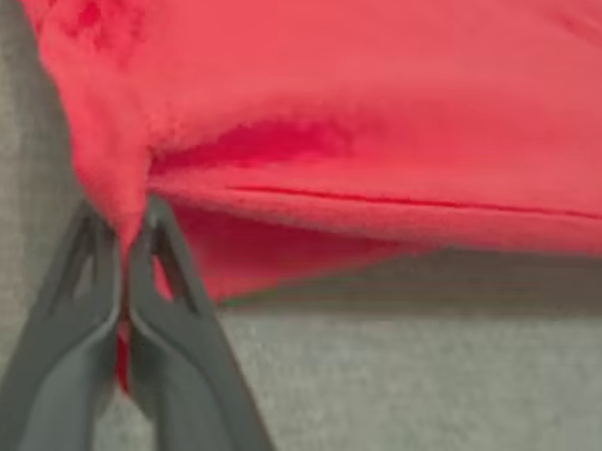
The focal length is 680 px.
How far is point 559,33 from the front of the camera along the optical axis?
28.0 cm

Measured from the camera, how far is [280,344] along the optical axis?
0.147 m

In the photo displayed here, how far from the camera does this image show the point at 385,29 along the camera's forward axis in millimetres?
215

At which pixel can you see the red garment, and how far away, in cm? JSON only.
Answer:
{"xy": [391, 62], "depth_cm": 20.2}

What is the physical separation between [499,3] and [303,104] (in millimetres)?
138

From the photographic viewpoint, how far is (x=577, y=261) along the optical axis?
23.1cm

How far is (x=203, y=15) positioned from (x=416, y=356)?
0.098 m

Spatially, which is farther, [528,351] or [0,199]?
[528,351]

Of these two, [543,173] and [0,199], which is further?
[543,173]

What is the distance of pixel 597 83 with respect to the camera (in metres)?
0.264

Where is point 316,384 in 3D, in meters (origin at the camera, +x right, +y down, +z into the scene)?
(0.003, 0.032, 0.147)

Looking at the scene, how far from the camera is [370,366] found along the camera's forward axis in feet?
0.520

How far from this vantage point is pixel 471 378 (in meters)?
0.175

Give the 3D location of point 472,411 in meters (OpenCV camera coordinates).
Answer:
(0.036, 0.041, 0.170)

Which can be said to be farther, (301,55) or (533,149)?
(533,149)

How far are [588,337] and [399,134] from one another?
77 mm

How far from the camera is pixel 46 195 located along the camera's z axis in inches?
5.17

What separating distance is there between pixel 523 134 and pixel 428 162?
0.141ft
